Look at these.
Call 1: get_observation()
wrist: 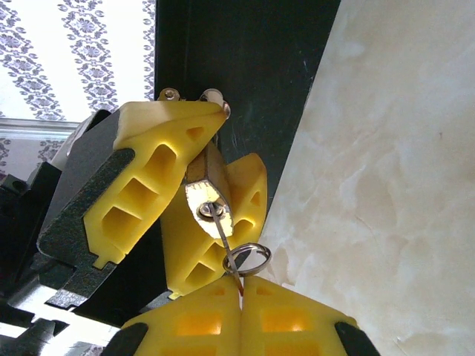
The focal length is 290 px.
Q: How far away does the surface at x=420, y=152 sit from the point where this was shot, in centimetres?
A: Approximately 9.7 cm.
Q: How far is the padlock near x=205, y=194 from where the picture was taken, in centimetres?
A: Approximately 9.6 cm.
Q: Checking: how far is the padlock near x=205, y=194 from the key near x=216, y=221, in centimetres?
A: Approximately 1.2 cm.
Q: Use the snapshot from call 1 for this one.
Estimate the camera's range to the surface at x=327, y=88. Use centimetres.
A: Approximately 15.0 cm.
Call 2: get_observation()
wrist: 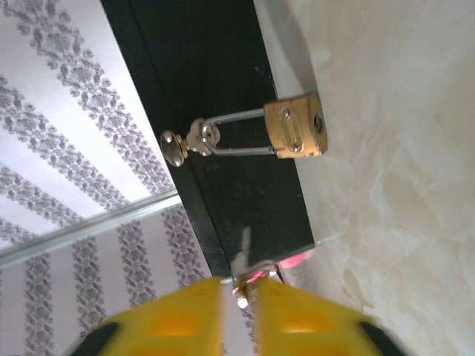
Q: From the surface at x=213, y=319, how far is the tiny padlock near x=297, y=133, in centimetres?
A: Approximately 9.6 cm.
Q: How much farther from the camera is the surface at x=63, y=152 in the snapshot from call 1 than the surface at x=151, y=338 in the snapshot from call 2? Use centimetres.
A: 10.3 cm.
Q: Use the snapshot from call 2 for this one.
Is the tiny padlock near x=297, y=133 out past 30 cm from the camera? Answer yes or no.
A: No.
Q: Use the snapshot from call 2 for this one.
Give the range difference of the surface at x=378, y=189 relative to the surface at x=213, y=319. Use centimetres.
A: Approximately 4.9 cm.
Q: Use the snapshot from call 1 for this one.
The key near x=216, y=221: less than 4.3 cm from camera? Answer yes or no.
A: No.
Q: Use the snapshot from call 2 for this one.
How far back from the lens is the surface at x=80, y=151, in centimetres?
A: Approximately 61.6 cm.
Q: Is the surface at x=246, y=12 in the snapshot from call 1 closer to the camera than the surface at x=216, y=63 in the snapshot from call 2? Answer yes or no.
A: Yes.
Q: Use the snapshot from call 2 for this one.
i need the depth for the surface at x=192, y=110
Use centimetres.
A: Approximately 18.7 cm.
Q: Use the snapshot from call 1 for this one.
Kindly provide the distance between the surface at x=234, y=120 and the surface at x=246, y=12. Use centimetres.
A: Approximately 5.6 cm.
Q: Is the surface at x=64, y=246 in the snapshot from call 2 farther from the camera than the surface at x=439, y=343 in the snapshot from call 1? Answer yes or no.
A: Yes.
